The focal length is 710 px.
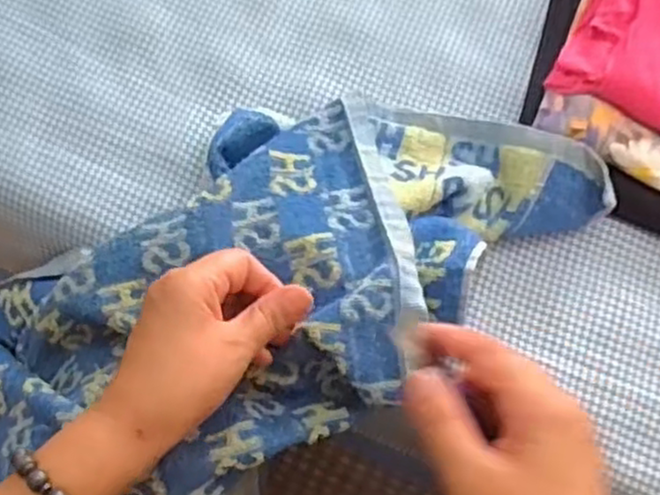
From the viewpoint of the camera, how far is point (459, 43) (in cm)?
54.7

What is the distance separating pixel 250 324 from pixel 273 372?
61 mm

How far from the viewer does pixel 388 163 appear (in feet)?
1.577

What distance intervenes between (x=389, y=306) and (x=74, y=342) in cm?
19.0

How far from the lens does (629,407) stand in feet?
1.561

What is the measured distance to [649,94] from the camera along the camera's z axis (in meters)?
0.498

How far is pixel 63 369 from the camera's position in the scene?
41.3cm

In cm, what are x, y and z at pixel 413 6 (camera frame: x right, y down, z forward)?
(5.3, -16.9, 55.3)

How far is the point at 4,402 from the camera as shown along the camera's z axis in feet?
1.294

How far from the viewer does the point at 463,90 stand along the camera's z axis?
53.3 cm

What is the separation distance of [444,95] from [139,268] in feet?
0.827

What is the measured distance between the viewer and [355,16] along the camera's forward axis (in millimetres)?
546

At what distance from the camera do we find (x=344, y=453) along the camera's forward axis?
0.567 meters

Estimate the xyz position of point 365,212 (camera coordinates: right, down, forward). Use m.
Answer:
(0.017, -0.018, 0.433)

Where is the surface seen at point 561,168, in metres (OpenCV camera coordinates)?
(0.135, -0.044, 0.475)

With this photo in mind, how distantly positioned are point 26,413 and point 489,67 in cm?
38.9
